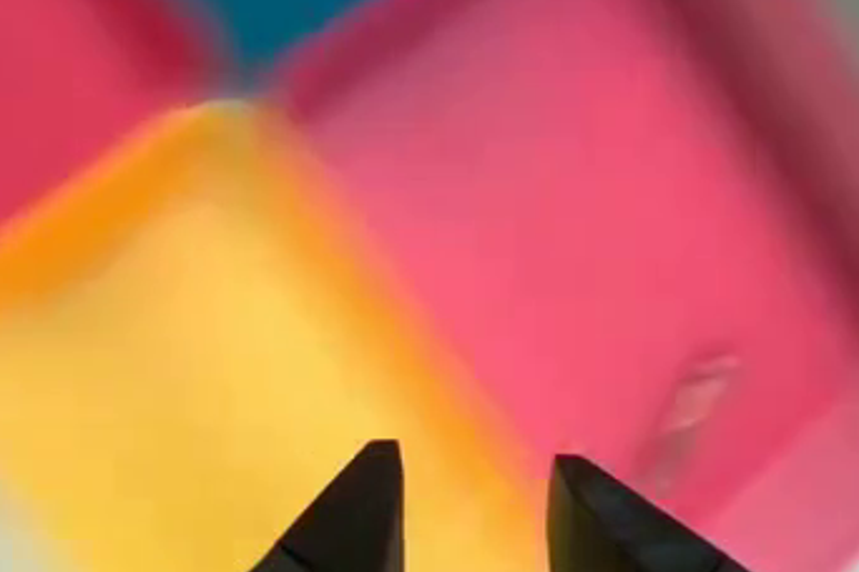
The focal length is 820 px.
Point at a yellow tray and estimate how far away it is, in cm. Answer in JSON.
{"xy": [162, 352], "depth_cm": 30.3}
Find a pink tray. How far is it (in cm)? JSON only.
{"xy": [631, 184], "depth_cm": 33.7}
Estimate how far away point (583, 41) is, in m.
0.33
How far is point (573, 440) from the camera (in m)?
0.33
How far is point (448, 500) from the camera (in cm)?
31.9
